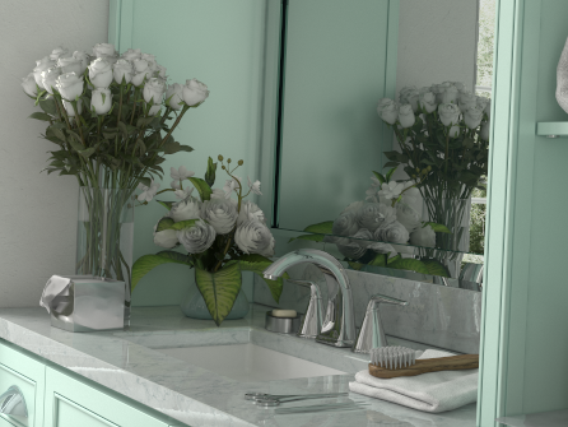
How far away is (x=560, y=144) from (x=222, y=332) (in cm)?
118

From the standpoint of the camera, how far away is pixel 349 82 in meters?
2.74

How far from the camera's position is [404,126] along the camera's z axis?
100 inches

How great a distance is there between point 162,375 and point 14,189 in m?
0.99

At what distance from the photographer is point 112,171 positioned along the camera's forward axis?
2.77 meters

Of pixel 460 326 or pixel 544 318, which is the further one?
pixel 460 326

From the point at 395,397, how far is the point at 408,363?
11 centimetres

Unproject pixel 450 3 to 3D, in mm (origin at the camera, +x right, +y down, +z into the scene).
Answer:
(359, -455, 2411)

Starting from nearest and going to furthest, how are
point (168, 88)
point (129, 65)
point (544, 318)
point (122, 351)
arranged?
point (544, 318) → point (122, 351) → point (129, 65) → point (168, 88)

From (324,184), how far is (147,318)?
0.54 m

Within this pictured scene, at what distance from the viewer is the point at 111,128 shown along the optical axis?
2.83 metres

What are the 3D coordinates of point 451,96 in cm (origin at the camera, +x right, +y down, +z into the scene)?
(36, -25, 240)

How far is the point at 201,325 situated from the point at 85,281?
28cm

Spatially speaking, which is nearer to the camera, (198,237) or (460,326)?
(460,326)

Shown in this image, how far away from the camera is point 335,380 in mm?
1997

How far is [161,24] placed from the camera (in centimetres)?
293

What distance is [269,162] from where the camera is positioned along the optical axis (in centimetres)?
304

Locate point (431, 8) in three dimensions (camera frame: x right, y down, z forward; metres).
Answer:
(0.32, -0.45, 2.47)

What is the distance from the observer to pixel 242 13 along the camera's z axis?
120 inches

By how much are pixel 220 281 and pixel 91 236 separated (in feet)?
1.03

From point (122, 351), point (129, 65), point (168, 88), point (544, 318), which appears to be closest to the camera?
point (544, 318)

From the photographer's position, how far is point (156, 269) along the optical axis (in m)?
2.96

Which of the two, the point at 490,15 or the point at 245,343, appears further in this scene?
the point at 245,343
